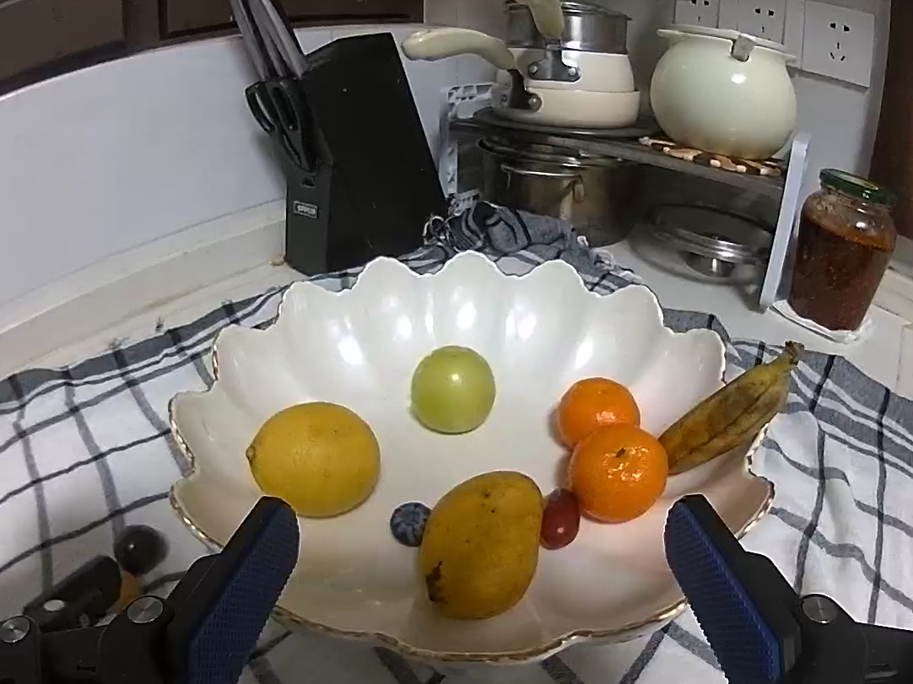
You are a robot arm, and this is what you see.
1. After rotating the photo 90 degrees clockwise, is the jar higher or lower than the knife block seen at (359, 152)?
lower
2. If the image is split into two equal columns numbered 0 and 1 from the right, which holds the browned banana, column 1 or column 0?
column 0
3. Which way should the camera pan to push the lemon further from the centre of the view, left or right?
right
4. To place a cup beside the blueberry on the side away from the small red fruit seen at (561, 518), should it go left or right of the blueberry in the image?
left
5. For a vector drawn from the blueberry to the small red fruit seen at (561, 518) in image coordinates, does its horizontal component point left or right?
right
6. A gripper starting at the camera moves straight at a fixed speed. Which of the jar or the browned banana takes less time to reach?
the browned banana
